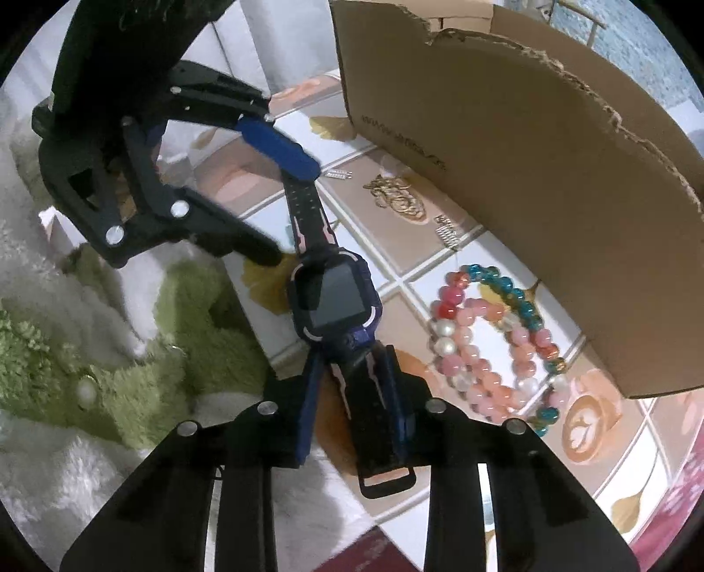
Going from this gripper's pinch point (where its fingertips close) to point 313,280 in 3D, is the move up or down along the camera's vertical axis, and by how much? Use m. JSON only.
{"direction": "up", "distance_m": 0.042}

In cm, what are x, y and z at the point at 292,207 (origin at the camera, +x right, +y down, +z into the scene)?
(-3.3, -4.9, 15.1)

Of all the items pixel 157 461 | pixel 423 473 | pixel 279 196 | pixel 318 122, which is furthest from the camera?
pixel 318 122

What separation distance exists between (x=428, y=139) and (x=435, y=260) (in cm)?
7.6

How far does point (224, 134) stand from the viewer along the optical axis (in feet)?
0.69

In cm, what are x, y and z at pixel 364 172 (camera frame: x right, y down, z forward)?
(1.1, -7.9, 16.9)

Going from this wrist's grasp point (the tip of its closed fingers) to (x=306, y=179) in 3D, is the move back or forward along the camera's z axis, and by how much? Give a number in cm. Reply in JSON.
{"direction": "forward", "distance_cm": 2.7}

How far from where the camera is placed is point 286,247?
15.5cm

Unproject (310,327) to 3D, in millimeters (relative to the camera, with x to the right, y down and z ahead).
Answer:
(-17, 16, 118)

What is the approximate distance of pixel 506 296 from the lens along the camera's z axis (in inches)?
5.05

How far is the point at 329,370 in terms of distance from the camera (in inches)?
4.71

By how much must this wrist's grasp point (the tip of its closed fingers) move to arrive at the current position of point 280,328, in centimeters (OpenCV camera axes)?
(-3.7, -1.7, 0.9)

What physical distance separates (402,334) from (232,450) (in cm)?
9.3

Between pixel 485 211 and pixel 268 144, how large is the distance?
0.462ft

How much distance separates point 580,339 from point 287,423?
159 millimetres

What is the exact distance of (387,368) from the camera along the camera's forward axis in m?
0.10

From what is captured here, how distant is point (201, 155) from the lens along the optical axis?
203mm

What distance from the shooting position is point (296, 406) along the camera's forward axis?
83 mm

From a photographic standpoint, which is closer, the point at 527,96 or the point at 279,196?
the point at 527,96

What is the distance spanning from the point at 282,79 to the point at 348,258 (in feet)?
4.33

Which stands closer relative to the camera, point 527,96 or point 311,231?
point 527,96

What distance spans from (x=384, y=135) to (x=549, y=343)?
170 millimetres

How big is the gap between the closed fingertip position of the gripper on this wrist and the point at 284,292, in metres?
0.05

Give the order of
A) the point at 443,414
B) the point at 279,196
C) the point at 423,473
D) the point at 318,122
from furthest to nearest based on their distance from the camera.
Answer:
1. the point at 318,122
2. the point at 279,196
3. the point at 423,473
4. the point at 443,414

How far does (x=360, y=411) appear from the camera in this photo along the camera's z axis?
0.11m

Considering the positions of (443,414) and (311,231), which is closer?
(443,414)

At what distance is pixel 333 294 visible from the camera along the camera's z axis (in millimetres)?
121
